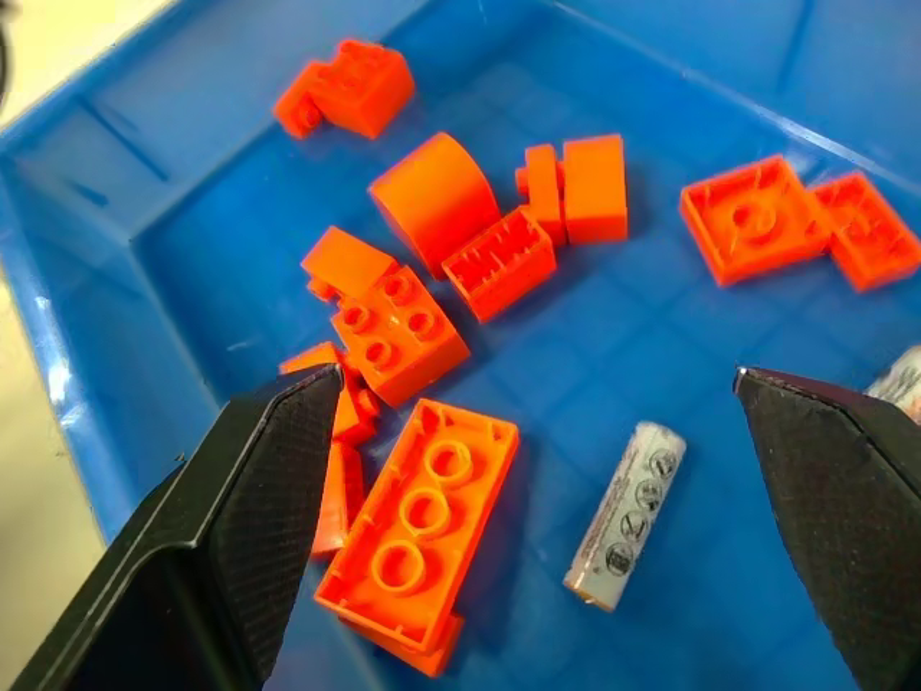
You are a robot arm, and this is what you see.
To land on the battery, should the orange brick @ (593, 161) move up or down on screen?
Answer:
down
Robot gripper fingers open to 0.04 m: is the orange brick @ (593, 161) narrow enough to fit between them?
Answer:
yes
